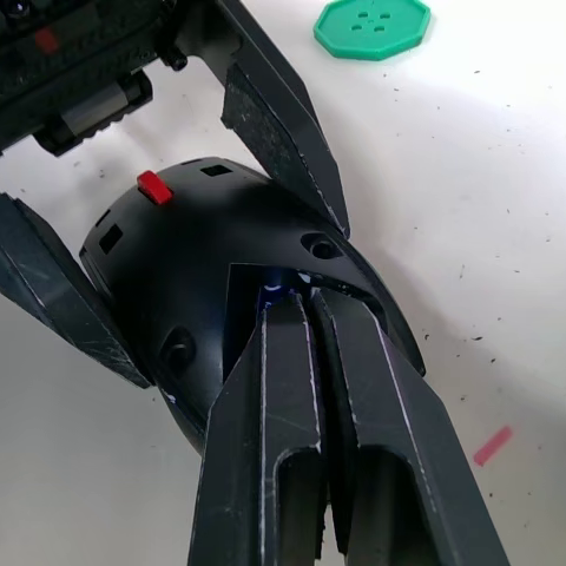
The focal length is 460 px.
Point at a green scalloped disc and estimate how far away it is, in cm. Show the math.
Pixel: (373, 25)
Edges: (314, 30), (426, 30)
Span in the image = 426 - 314 = 112 px
True span: about 4.5 cm
Distance = focal length * true span / span in the image = 460 * 4.5 / 112 = 18.5 cm
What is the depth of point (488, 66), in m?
0.165
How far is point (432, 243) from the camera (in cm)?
13.2
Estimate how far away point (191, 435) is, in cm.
9.8
